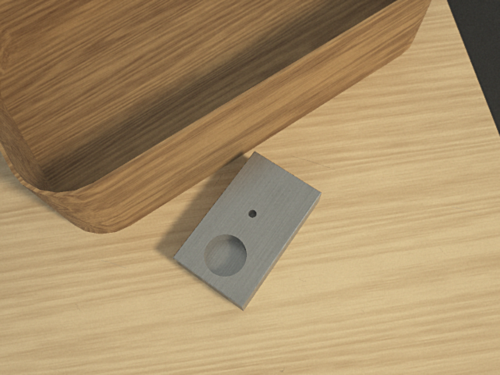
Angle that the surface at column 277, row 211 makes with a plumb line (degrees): 90
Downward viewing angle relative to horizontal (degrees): 68
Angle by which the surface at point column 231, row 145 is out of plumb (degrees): 0
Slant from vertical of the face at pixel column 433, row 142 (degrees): 90
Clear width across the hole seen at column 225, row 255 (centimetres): 2
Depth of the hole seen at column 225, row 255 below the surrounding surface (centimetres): 1
